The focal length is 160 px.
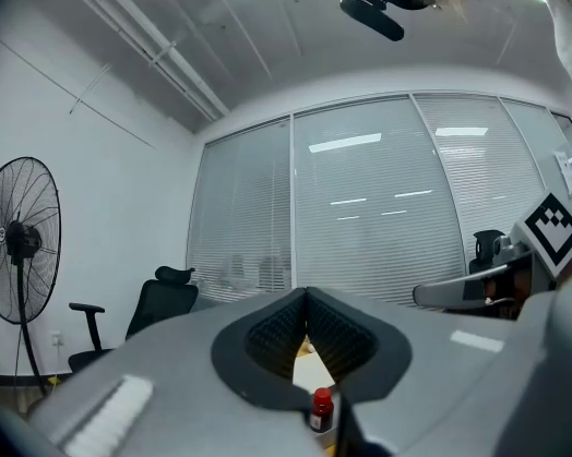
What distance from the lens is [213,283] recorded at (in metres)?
1.340

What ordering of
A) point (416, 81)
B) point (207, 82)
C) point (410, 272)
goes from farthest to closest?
point (207, 82)
point (416, 81)
point (410, 272)

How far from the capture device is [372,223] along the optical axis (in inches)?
37.58

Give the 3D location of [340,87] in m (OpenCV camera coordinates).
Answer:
(0.495, -1.369, 1.205)

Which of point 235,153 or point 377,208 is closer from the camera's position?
point 377,208

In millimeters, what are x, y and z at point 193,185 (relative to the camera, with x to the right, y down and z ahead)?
(-1000, -437, 1641)

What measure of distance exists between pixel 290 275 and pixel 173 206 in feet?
4.461

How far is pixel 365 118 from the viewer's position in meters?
1.081

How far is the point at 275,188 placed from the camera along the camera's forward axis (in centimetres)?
127.0

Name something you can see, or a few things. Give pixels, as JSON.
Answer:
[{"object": "bottle", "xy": [321, 410]}]

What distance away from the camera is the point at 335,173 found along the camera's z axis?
3.618 ft

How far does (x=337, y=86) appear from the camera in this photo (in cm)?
121.7

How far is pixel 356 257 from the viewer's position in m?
0.962

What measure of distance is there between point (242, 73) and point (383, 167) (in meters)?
2.423

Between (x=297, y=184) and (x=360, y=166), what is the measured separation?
48.8 cm

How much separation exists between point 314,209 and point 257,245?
1.657ft

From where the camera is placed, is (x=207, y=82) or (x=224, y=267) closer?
(x=224, y=267)

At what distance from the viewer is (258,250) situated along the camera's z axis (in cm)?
123.0
